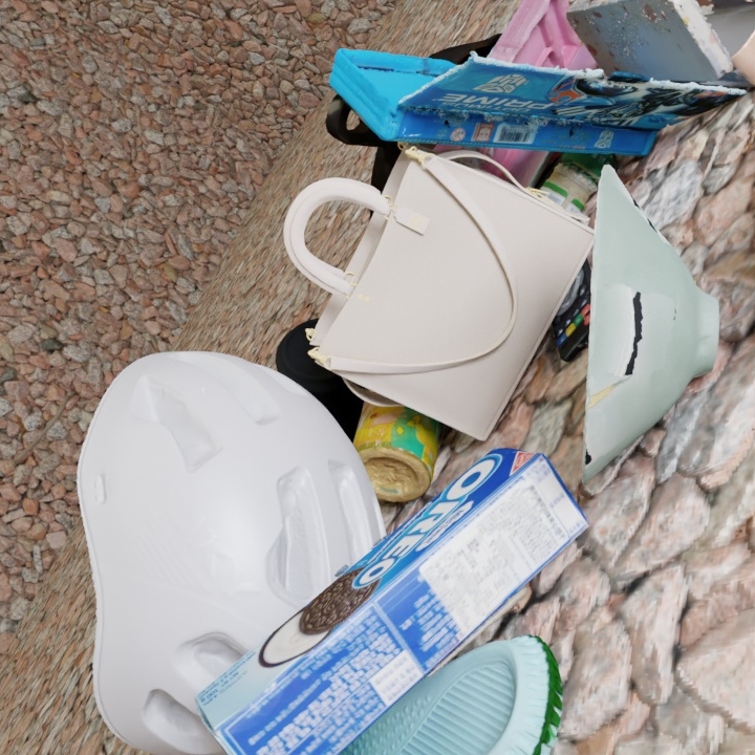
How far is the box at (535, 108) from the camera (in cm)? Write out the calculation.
Opposite edges: (328, 76), (739, 97)
Physical size ≈ 28.7 cm
Size in the image = √((739 − 328)² + (97 − 76)²) = 412 px
Focal length ≈ 960 px
Distance = focal length × physical size ÷ size in the image = 960 × 28.7 ÷ 412 = 66.9 cm
